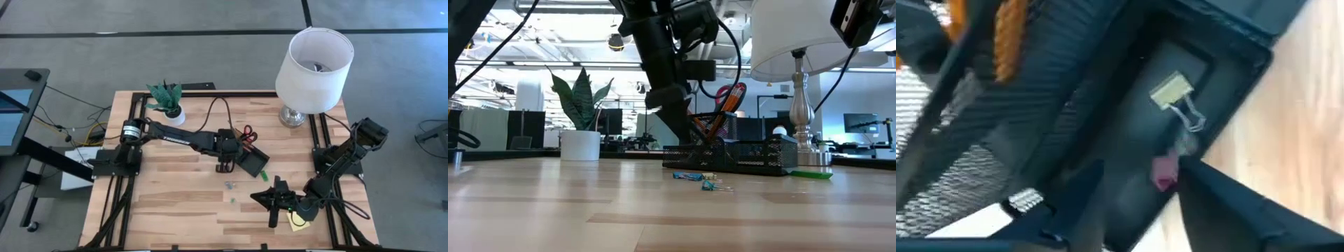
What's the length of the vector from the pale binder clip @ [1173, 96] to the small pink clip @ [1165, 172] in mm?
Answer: 32
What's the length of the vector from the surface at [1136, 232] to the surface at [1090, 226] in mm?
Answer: 82
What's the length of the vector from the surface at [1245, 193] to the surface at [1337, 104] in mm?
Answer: 81
